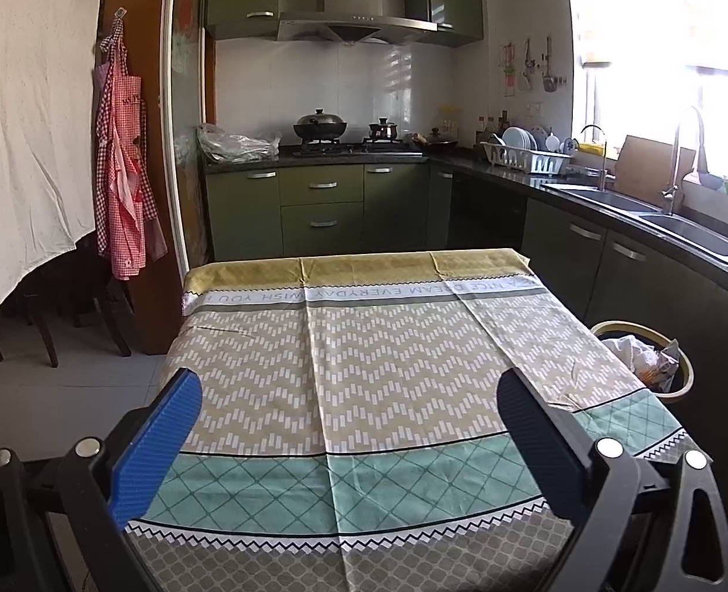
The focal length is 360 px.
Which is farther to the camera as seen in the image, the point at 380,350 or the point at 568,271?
the point at 568,271

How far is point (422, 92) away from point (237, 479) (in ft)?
8.47

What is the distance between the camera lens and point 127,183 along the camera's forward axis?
1.06m

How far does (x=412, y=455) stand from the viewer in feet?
0.99

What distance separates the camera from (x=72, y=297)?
50.93 inches

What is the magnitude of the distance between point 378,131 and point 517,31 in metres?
1.11

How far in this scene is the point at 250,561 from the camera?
0.661 feet

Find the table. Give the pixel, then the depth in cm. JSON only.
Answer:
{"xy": [352, 358], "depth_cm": 43.4}

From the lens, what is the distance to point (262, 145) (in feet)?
5.92

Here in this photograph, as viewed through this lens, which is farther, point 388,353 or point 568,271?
point 568,271

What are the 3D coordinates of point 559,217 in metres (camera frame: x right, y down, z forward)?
(0.661, -0.253, 1.060)

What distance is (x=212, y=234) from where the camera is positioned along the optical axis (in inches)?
72.56

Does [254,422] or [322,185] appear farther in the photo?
[322,185]

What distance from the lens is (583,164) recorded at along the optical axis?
4.671 feet

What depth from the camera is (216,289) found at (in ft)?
1.93

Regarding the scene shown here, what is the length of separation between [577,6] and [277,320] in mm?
2063

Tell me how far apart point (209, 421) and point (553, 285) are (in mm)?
1175

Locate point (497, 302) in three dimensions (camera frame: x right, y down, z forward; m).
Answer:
(0.219, 0.013, 0.560)
